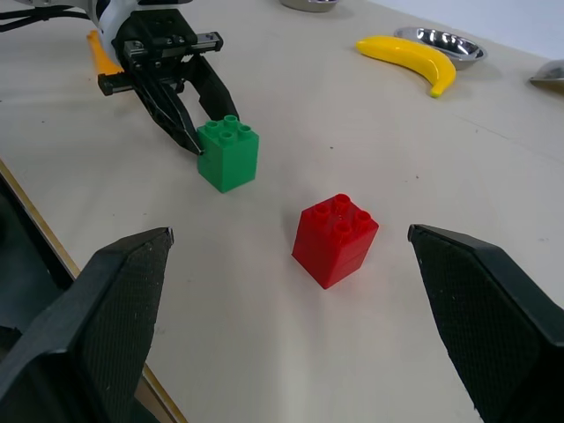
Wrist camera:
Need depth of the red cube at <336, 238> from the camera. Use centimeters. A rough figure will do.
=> 18
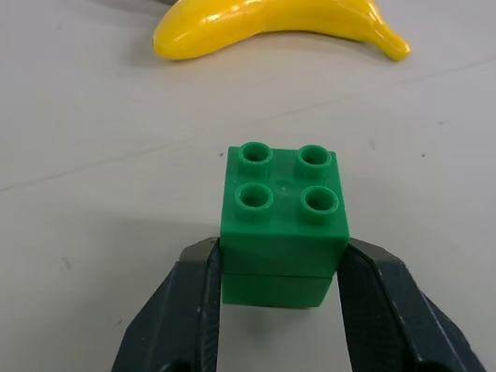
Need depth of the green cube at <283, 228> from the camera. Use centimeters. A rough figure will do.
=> 9
